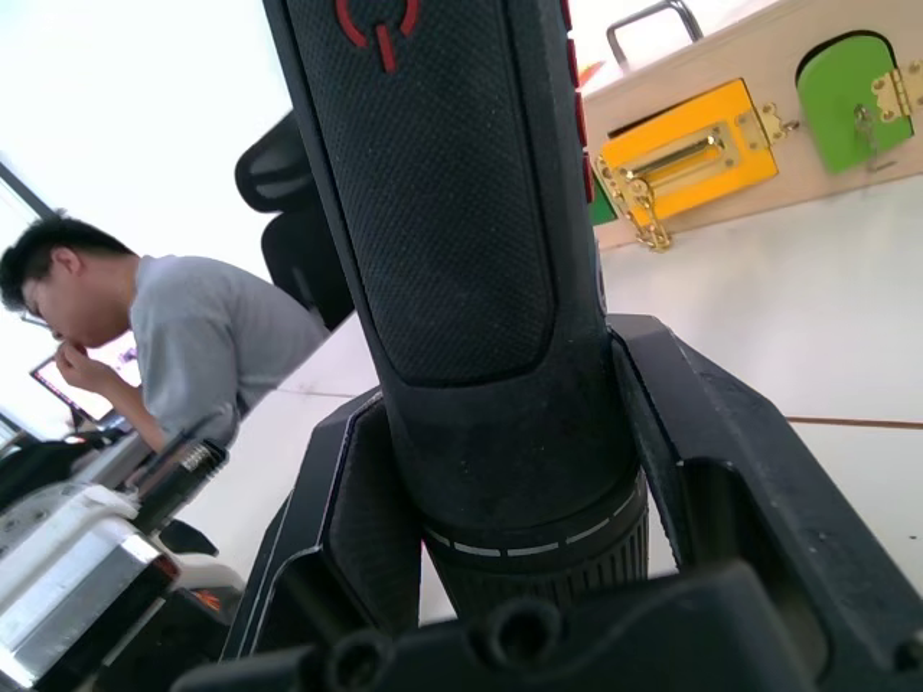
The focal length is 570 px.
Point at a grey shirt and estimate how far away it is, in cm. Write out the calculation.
Position in the image: (219, 335)
Edges: (143, 394), (254, 276)
Span in pixels = √((254 − 143)² + (394 − 276)²) = 162 px
Real span ≈ 27.1 cm
Depth = focal length × real span ÷ span in pixels = 570 × 27.1 ÷ 162 = 95.4 cm
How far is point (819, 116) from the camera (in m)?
0.34
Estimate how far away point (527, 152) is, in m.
0.06
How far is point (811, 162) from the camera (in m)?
0.37
